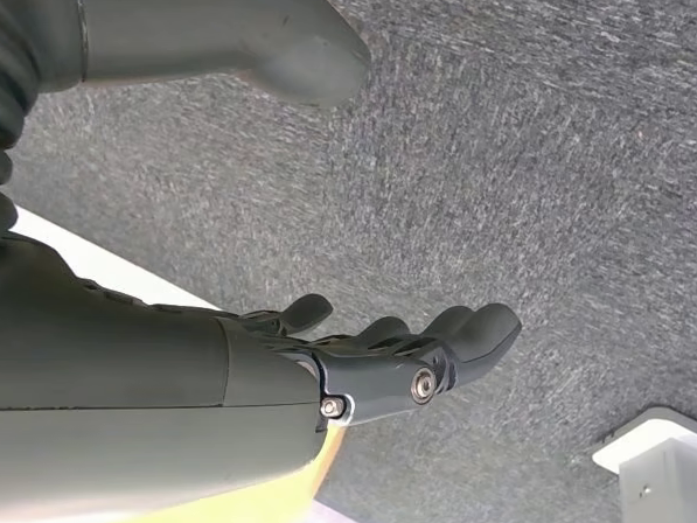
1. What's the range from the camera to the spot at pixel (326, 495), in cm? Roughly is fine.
255
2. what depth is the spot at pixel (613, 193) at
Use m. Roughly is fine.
0.74
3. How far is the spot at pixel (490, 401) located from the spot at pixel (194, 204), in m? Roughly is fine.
0.89
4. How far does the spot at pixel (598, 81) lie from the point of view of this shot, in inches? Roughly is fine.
25
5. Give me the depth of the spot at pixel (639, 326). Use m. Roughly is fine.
0.90
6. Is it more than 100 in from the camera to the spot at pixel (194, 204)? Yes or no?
no
